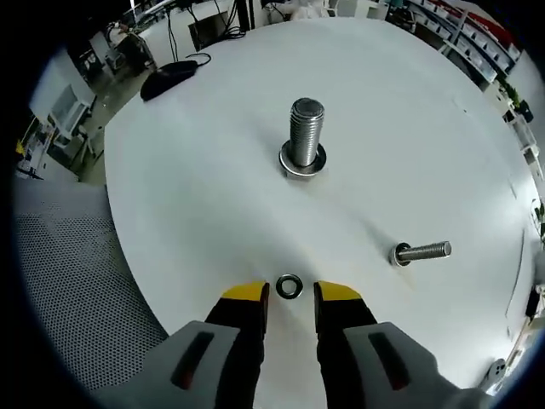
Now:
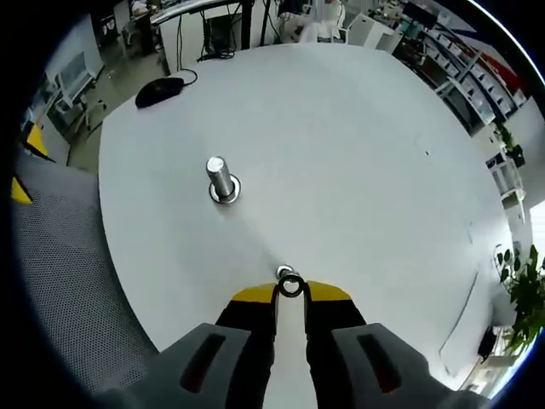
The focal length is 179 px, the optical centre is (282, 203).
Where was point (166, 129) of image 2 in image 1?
[187, 110]
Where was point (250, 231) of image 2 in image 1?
[340, 212]
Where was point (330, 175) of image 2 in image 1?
[400, 137]
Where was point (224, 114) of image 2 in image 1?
[259, 83]
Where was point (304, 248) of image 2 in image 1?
[401, 222]
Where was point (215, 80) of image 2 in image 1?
[232, 57]
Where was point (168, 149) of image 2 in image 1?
[195, 130]
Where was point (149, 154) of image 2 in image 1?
[169, 142]
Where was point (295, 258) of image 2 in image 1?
[394, 236]
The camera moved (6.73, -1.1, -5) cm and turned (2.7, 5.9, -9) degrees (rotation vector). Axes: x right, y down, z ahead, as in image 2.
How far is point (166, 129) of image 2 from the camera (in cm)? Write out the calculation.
Match in image 1: (187, 110)
Lens distortion: too large to triangulate
Depth ≈ 23.4 cm
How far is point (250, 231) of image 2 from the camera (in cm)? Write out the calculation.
Match in image 1: (340, 212)
Lens distortion: small
With the camera's turn undone = (340, 212) rotated by (-2.7, -5.9, 9) degrees = (318, 227)
Disparity in x = 318 - 250 = 68 px
Pixels from centre = 318 - 282 = 36 px
Depth = (focal length × move right - pixels from centre × move ahead) / disparity = (179 × 6.73 - 36 × (-5)) / 68 = (1204.67 - (-180)) / 68 = 1384.67 / 68 = 20.4 cm
